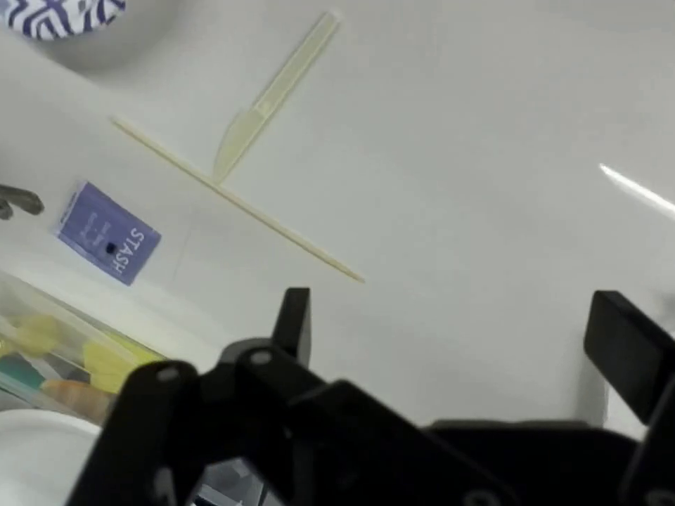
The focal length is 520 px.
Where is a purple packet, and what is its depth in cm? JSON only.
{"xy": [108, 233], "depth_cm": 42.7}
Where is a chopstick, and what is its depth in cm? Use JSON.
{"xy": [248, 207], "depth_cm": 39.1}
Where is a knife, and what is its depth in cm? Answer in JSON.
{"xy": [268, 104], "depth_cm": 35.2}
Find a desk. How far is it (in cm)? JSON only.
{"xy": [458, 175], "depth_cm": 34.5}
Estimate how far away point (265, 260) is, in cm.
40.8
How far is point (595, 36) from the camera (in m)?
0.292
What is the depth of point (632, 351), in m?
0.135
